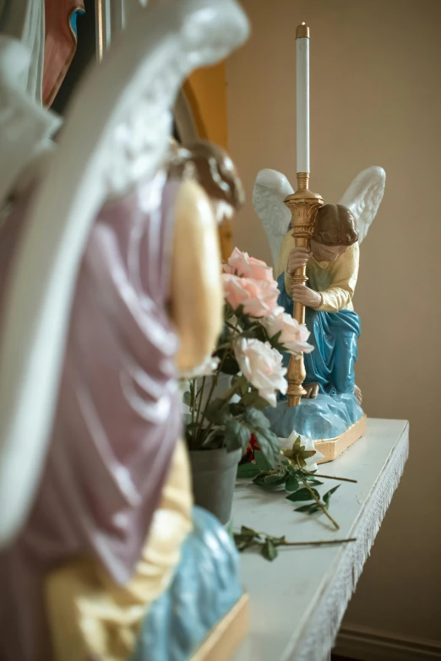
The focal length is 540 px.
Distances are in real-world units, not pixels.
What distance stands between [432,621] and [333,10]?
2.29 meters

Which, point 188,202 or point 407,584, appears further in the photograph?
point 407,584

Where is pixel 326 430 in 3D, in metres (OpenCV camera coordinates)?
(0.22, 0.21, 1.12)

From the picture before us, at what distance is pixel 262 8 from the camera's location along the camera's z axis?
7.16 feet

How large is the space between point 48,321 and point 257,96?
2.14m

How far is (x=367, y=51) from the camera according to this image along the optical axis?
2.02 m

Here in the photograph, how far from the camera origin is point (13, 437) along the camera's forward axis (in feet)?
1.01

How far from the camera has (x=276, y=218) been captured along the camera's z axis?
5.53 feet

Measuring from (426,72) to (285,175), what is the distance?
61 centimetres

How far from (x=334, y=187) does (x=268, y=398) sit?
1.64 meters

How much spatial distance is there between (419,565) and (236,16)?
2.03 m

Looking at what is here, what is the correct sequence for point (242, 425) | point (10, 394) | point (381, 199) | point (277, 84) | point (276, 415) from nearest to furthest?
1. point (10, 394)
2. point (242, 425)
3. point (276, 415)
4. point (381, 199)
5. point (277, 84)

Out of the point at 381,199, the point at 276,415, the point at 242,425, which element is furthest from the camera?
the point at 381,199

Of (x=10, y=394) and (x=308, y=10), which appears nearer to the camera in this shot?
(x=10, y=394)

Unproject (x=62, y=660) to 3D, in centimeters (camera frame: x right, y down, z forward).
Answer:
(-11, 23, 38)

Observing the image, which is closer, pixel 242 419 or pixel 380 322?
pixel 242 419

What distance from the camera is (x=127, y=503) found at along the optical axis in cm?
38

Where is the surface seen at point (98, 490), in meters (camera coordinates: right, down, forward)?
(-0.08, 0.11, 0.37)

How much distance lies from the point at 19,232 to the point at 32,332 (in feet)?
0.40

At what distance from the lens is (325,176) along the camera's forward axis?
2119 millimetres

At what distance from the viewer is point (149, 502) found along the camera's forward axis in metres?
0.40

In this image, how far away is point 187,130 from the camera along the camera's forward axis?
203 cm

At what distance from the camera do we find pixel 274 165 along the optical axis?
2223mm
